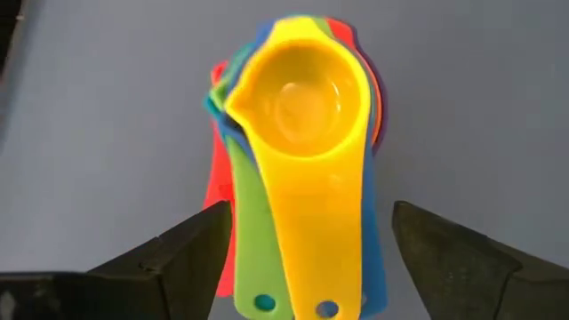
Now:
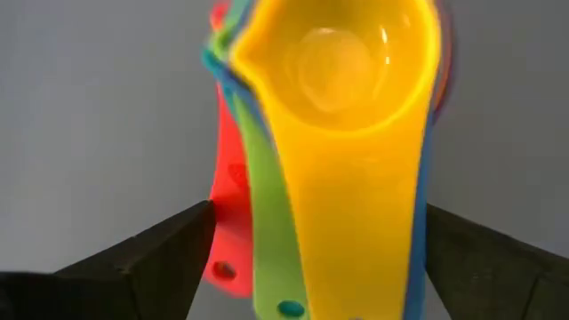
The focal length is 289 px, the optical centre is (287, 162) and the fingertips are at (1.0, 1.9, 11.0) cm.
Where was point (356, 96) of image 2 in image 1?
[316, 133]
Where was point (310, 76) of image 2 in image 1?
[284, 119]
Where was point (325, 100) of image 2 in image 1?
[295, 136]
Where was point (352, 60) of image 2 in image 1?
[313, 108]
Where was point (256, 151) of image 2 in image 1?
[242, 174]
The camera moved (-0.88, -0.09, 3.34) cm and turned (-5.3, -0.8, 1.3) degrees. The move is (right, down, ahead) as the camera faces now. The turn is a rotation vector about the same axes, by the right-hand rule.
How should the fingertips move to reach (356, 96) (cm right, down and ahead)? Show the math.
In image 1: (316, 133)
Lens distortion: small
With the camera's turn undone = (316, 133) rotated by (5.3, 0.8, -1.3) degrees = (320, 105)
Parallax in x = 320 - 356 = -36 px
Pixels from centre = 320 - 287 = 33 px
Depth = (focal length * move right - pixels from centre * move ahead) / parallax = (289 * (-0.88) - 33 * 3.34) / (-36) = (-254.32 - 110.22) / (-36) = -364.54 / (-36) = 10.1 cm
Right of the camera = (x - centre x) * depth / focal length = (356 - 287) * 10.1 / 289 = 2.4 cm
Down from the camera = (y - centre y) * depth / focal length = (96 - 162) * 10.1 / 289 = -2.3 cm
From the fingertips = (right, down, depth) - fingertips = (2.4, -2.3, 10.1) - (1.0, 1.9, 11.0) = (1.4, -4.2, -0.9) cm
Would the fingertips close on that exact spot? no
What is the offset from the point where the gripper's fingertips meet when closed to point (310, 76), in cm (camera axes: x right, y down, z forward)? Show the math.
In image 1: (284, 119)
Lens distortion: small
With the camera's turn undone = (284, 119) rotated by (5.3, 0.8, -1.3) degrees = (287, 91)
Parallax in x = 287 - 310 = -23 px
Pixels from centre = 287 - 287 = 0 px
Depth = (focal length * move right - pixels from centre * move ahead) / parallax = (289 * (-0.88) - 0 * 3.34) / (-23) = (-254.32 - 0) / (-23) = -254.32 / (-23) = 11.1 cm
Right of the camera = (x - centre x) * depth / focal length = (310 - 287) * 11.1 / 289 = 0.9 cm
Down from the camera = (y - centre y) * depth / focal length = (76 - 162) * 11.1 / 289 = -3.3 cm
From the fingertips = (right, down, depth) - fingertips = (0.9, -3.3, 11.1) - (1.0, 1.9, 11.0) = (-0.1, -5.2, 0.1) cm
Would the fingertips close on that exact spot? no
